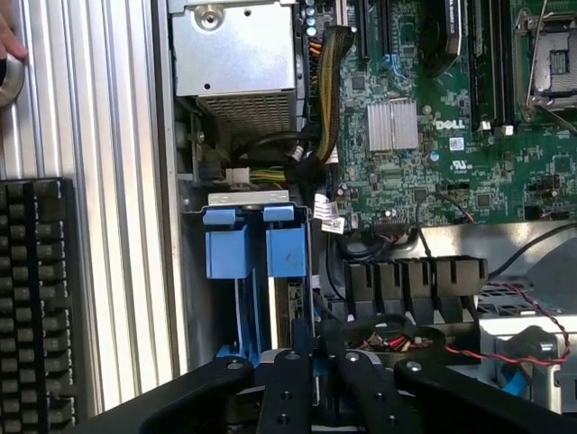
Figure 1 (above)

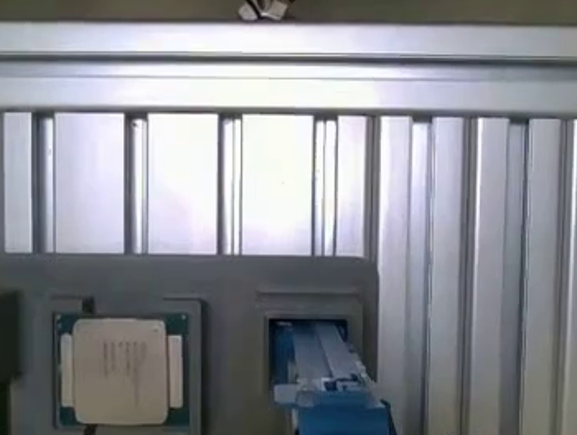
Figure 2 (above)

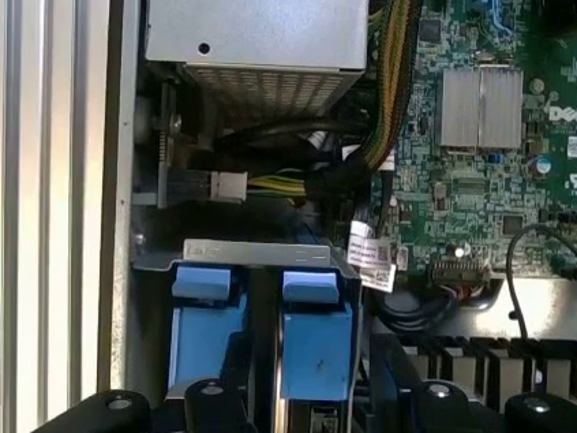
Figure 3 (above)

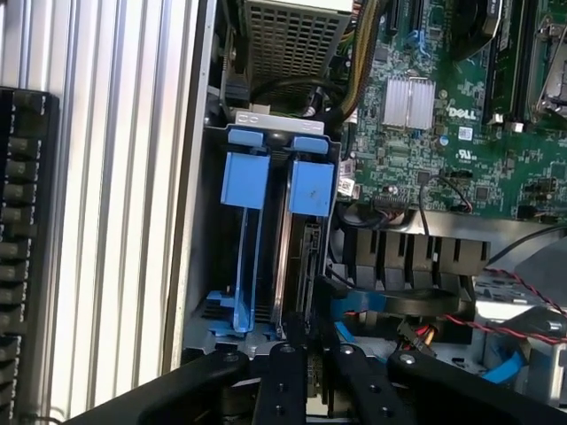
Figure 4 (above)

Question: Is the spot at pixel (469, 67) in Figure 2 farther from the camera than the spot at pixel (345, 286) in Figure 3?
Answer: Yep

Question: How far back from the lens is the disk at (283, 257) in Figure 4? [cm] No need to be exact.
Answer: Around 18 centimeters

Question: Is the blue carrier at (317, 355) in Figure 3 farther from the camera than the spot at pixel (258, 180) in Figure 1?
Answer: Nope

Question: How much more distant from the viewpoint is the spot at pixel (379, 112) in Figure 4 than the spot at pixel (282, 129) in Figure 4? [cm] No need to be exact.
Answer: Around 14 centimeters

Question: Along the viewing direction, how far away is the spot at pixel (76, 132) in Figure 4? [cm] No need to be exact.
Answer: Around 32 centimeters

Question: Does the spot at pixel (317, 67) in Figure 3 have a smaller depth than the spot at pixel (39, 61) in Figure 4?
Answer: Yep

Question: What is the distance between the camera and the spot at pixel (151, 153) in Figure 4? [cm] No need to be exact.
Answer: Around 33 centimeters

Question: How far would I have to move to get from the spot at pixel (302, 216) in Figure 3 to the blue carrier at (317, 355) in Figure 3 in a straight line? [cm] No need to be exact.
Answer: Around 10 centimeters

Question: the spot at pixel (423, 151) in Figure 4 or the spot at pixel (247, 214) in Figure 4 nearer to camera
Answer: The spot at pixel (247, 214) in Figure 4

